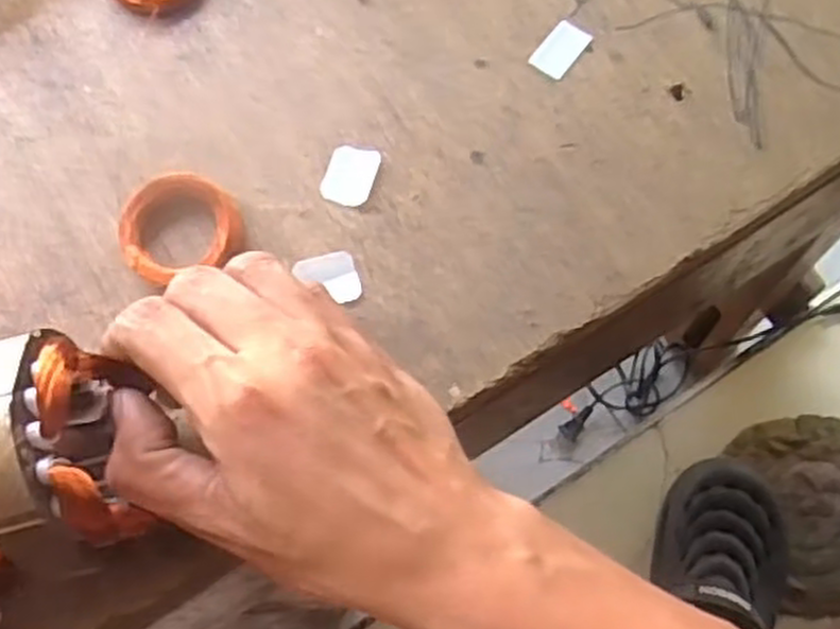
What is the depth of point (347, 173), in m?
0.333
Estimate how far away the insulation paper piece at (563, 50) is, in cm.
34.8
